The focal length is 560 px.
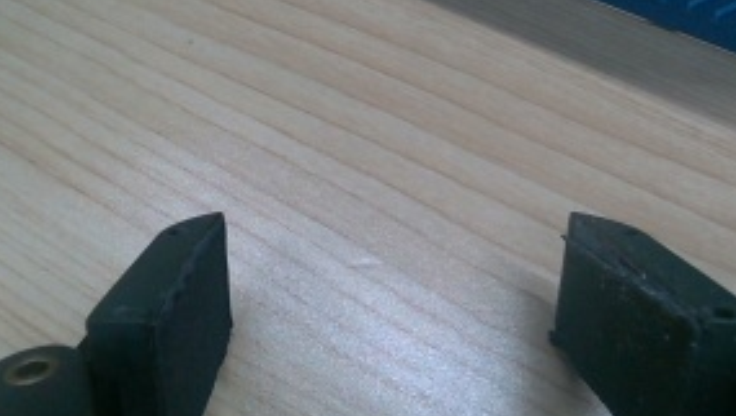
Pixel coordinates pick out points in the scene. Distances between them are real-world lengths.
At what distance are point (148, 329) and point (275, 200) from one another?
61 mm

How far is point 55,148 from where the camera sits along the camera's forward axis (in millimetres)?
127

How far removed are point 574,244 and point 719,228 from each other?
0.178 ft

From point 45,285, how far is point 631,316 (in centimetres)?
10.5

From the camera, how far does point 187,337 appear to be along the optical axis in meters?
0.07

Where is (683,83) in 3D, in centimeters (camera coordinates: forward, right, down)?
(14.2, 7.8, -3.1)

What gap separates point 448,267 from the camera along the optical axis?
0.11 metres

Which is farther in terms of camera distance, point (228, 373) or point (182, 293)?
point (228, 373)

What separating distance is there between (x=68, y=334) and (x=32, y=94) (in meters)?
0.07

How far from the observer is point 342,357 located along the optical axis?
104 mm

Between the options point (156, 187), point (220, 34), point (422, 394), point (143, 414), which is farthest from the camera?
point (220, 34)

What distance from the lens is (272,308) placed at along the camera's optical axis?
10.9 centimetres

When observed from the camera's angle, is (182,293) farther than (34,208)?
No

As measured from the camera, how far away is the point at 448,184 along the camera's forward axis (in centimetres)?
12.5

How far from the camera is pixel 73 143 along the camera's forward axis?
0.13 m

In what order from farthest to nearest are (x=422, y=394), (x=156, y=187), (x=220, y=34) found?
(x=220, y=34)
(x=156, y=187)
(x=422, y=394)

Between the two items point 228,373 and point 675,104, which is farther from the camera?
point 675,104

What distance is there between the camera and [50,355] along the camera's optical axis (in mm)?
63

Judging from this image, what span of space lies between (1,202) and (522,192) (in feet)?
0.37

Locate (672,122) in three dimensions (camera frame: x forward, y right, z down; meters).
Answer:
(0.135, 0.072, -0.020)

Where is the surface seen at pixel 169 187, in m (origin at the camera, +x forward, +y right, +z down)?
(0.123, -0.044, -0.004)

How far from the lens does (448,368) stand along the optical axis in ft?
0.34
